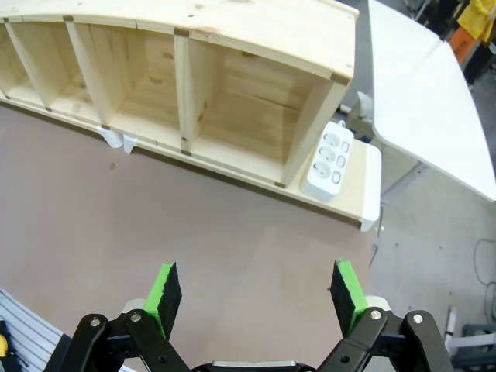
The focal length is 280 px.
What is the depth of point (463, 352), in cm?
123.1
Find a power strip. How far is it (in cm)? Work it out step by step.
Position in the image: (329, 159)
Endpoints: (314, 156), (345, 169)
Size in the image = sqrt((345 - 314)^2 + (169 - 156)^2) = 34 px
Physical size ≈ 6.8 cm
Distance = focal length * physical size / size in the image = 280 * 6.8 / 34 = 56.0 cm
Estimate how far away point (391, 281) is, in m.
1.491
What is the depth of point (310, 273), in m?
0.526
